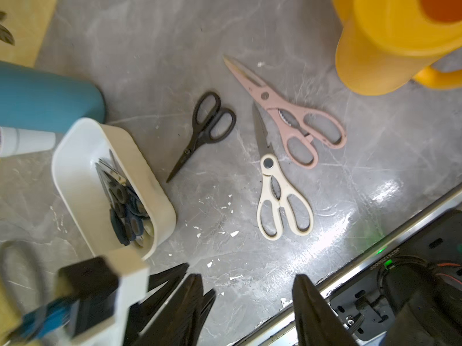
- how far sideways is the white storage box located at <86, 143> from the tool tip
[inches] Positive means right.
= -11.9
- Could you work out how far sideways the hand needs to shift to line up with the black scissors located at <202, 137>? [inches] Count right as positive.
= -2.7
- In the approach direction, what's the distance between the fingertips and the white storage box located at <86, 143>? [inches]
= 11.6
- Along the gripper's pointing direction, would the black scissors located at <202, 137> lie beyond a 20 inches advance? Answer yes or no.
= No.
